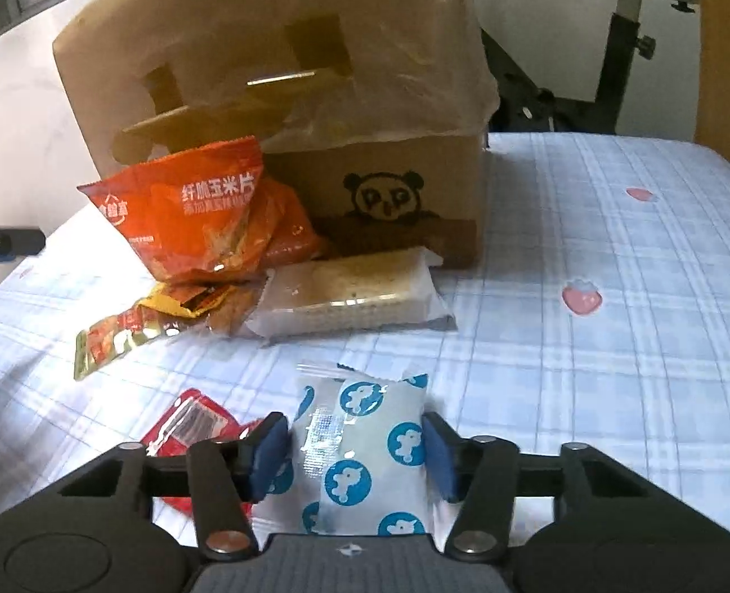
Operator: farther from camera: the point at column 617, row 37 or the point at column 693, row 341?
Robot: The point at column 617, row 37
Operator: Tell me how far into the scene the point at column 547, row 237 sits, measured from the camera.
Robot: 270 mm
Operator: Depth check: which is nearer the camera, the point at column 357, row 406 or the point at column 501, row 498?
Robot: The point at column 501, row 498
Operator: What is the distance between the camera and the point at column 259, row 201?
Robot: 222 mm
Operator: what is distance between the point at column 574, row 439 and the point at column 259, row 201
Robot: 195 mm
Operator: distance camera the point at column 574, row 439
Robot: 155 mm
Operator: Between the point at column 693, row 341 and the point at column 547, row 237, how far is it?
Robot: 124 mm
